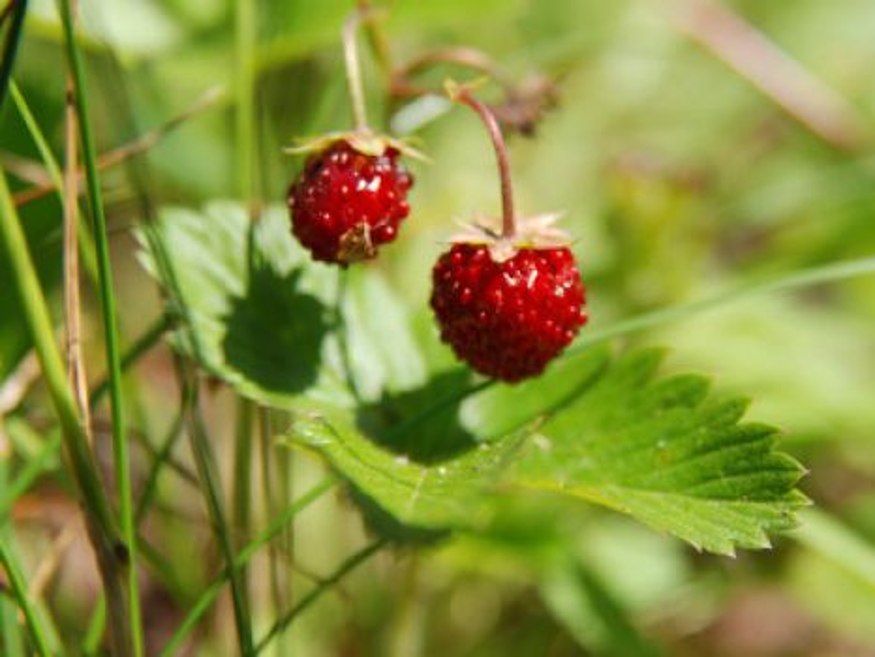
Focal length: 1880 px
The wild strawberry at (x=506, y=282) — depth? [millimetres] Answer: 145mm
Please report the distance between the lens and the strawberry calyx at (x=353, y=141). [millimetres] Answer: 147mm
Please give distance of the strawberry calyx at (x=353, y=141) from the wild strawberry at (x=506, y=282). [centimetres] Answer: 1.6cm
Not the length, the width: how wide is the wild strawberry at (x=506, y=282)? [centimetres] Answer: 1.1cm
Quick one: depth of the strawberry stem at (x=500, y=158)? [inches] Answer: 5.7in
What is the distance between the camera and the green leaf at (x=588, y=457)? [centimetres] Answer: 15.0cm
